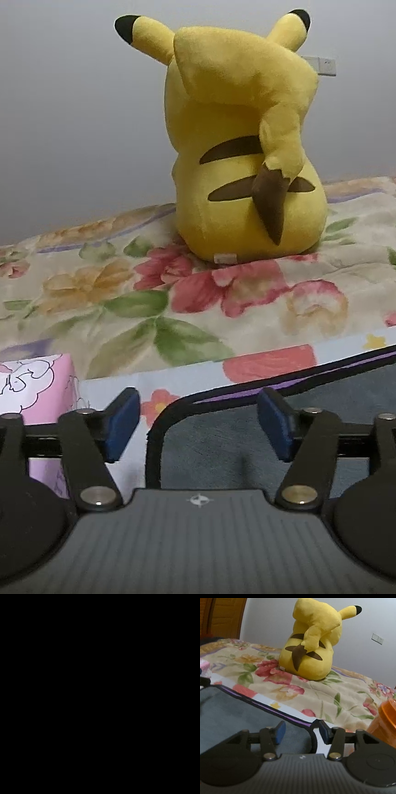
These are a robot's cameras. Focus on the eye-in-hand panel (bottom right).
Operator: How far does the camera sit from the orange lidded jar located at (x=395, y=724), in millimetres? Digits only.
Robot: 90
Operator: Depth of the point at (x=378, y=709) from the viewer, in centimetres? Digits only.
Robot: 12.5
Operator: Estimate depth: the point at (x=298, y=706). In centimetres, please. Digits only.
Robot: 30.6
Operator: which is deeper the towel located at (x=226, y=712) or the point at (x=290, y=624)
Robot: point at (x=290, y=624)
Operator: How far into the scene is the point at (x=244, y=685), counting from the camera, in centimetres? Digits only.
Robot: 32.8
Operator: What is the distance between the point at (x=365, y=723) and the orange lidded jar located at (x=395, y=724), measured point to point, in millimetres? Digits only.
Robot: 238
